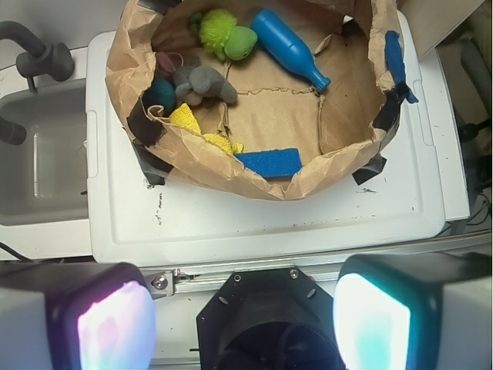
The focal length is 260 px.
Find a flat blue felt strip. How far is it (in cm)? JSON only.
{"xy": [269, 162], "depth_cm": 26.5}
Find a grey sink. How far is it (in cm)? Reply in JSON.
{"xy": [39, 162], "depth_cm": 37.7}
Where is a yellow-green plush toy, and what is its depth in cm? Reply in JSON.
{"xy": [223, 35], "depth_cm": 26.6}
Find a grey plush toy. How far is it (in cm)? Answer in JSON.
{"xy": [202, 81], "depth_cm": 24.0}
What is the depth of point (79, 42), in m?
0.323
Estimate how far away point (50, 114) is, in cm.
36.2
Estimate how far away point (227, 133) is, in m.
0.287
